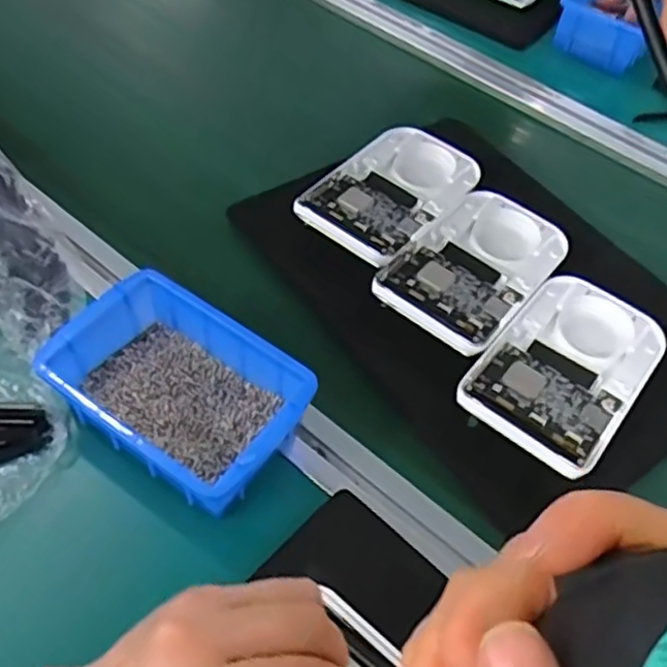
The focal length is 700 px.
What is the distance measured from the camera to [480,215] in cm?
56.1

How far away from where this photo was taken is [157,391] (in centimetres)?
43.5

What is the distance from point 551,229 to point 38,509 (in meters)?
0.42

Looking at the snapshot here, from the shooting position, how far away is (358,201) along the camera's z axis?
56.3 centimetres

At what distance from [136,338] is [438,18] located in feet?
1.69

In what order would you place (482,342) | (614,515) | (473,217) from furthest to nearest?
(473,217), (482,342), (614,515)

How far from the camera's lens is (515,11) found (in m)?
0.76

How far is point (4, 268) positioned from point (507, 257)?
1.199ft

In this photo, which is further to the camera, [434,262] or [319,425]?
[434,262]

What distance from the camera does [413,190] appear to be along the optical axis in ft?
1.89

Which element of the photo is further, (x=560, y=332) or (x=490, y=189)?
(x=490, y=189)

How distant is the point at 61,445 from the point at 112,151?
1.655 feet

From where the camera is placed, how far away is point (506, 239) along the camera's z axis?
1.791ft

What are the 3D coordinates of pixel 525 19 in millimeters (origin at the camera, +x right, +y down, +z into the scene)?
(209, -343, 760)

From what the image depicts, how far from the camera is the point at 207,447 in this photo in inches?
16.43

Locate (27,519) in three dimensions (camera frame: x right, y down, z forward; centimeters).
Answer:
(-17.7, 10.8, 40.3)

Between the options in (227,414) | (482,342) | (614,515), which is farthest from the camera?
(482,342)

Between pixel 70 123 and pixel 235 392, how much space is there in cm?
48.5

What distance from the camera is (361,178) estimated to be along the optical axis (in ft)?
1.90

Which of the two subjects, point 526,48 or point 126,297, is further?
point 526,48

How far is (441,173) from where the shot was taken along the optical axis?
0.59 m

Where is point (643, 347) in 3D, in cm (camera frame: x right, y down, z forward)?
(21.9, 1.0, 49.2)

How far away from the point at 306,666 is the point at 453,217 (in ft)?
1.27
